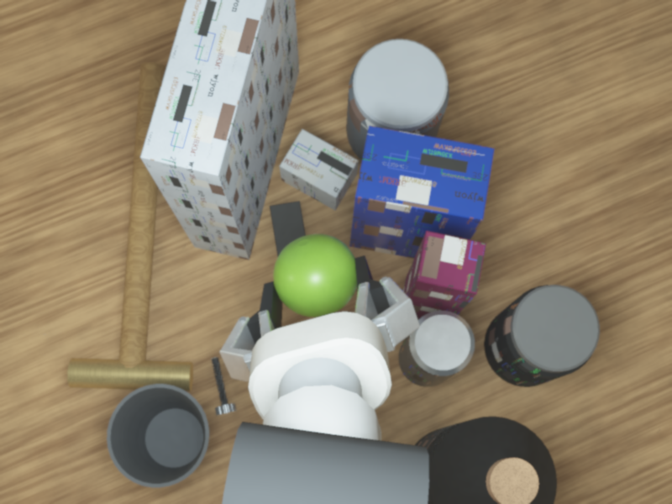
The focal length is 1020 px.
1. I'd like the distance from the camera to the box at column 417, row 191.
79.3 cm
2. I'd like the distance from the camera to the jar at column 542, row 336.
81.8 cm
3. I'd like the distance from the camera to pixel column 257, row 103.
78.2 cm
